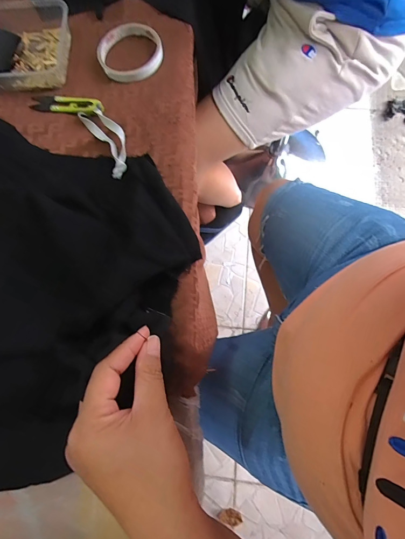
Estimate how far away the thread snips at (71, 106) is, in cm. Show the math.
Edges: (30, 106), (103, 112)
Real span ≈ 9.7 cm
Span in the image = √((103 − 30)² + (112 − 106)²) = 73 px
Focal length ≈ 300 px
Depth = focal length × real span ÷ span in the image = 300 × 9.7 ÷ 73 = 39.9 cm
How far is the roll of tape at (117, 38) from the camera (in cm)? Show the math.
Edges: (96, 53), (163, 53)
Real span ≈ 8.9 cm
Span in the image = 163 − 96 = 67 px
Depth = focal length × real span ÷ span in the image = 300 × 8.9 ÷ 67 = 39.9 cm
